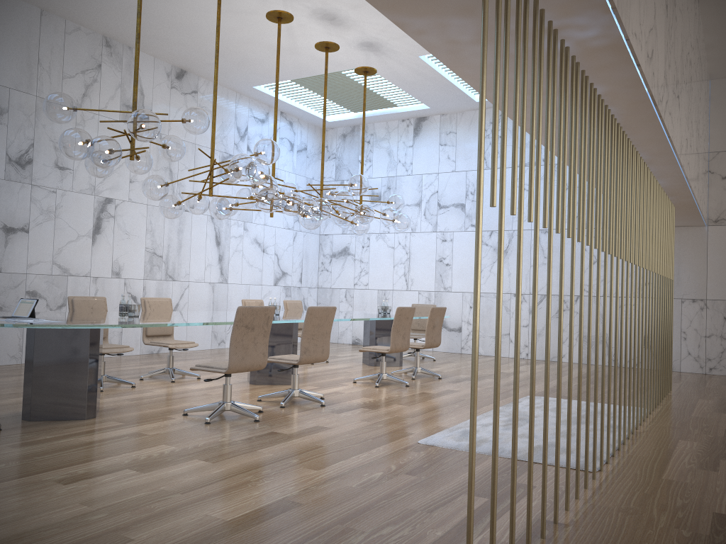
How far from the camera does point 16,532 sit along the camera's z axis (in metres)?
2.83

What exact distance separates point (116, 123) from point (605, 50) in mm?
8446

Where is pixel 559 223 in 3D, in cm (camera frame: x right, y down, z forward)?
(98, -24, 315)

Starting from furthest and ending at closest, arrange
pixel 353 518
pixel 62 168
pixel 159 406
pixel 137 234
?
pixel 137 234 > pixel 62 168 > pixel 159 406 > pixel 353 518

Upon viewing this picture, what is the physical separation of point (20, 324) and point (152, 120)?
6.65 feet

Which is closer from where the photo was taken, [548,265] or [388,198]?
[548,265]

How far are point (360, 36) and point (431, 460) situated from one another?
23.1 feet

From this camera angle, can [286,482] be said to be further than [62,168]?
No

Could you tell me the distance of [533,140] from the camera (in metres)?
2.75

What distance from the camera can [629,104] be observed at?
14.2 ft

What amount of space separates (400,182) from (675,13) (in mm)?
8583

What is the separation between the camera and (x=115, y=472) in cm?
379

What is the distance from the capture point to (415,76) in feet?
36.2

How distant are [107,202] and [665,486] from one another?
8691mm

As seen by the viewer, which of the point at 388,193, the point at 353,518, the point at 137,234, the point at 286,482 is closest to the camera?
the point at 353,518

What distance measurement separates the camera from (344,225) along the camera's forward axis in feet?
30.4

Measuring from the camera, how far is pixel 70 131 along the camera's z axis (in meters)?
5.40

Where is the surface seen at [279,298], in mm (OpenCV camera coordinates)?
(-1791, 572, 13518)

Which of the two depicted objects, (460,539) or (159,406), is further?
(159,406)

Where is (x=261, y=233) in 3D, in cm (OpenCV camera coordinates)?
(-209, -80, 1300)

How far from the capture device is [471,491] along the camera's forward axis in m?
2.17

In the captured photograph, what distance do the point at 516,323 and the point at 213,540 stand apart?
1.65 metres

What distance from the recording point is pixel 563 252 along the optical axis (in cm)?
323
